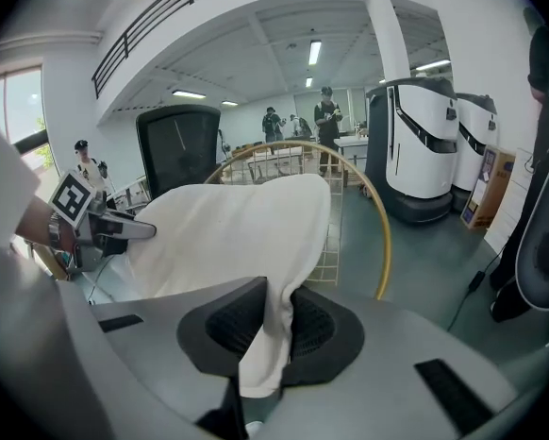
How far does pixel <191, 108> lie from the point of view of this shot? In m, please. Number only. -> 0.459
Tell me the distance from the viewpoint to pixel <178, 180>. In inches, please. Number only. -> 23.4
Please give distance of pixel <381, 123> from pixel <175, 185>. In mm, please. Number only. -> 1483
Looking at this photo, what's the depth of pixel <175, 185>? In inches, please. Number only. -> 23.1
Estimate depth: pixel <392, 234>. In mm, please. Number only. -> 860
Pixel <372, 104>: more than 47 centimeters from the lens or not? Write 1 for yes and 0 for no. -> 1
